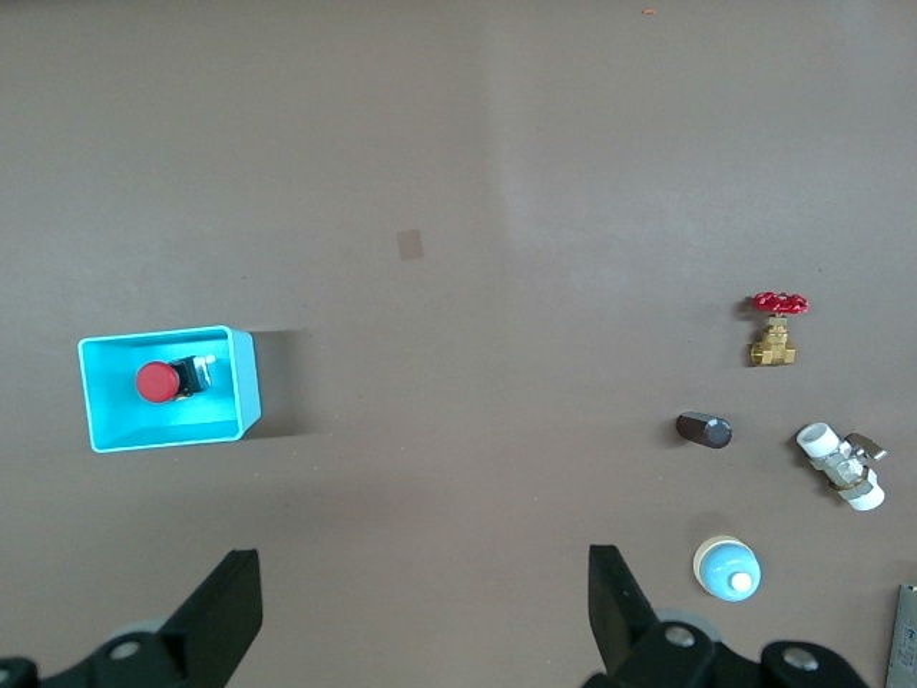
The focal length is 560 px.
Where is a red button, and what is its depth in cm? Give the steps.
Pixel: (158, 379)
Edge pixels: (136, 381), (179, 381)
Size in the image = 179 - 136 = 43 px
Physical size ≈ 3.9 cm
Distance from the camera = focal length * physical size / size in the image = 560 * 3.9 / 43 = 50.8 cm
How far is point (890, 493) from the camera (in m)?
0.595
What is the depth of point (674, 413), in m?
0.590
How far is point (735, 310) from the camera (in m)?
0.583
